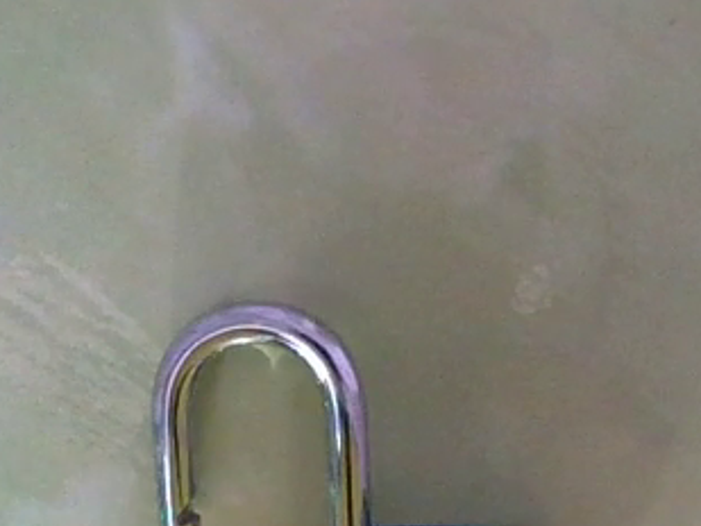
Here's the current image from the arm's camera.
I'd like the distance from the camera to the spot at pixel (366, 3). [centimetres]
8.4 centimetres
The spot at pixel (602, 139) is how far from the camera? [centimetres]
8.4 centimetres
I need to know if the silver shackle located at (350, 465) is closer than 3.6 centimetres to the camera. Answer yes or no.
no
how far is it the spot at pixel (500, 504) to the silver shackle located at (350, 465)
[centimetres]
1.7 centimetres
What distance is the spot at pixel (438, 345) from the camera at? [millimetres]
88 millimetres
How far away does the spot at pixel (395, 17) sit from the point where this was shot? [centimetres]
8.4 centimetres
